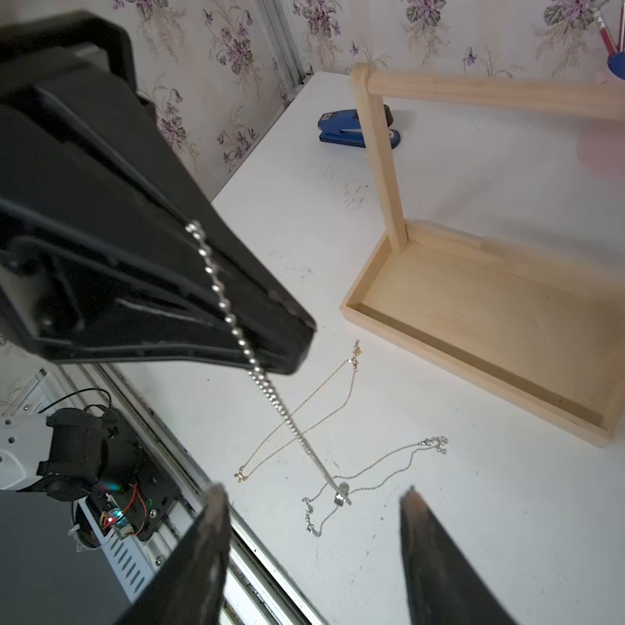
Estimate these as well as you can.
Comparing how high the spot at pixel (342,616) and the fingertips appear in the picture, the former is lower.
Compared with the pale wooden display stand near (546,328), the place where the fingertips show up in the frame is lower.
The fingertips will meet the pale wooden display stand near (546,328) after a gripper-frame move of 268 millimeters right, 108 millimeters down and 289 millimeters forward.
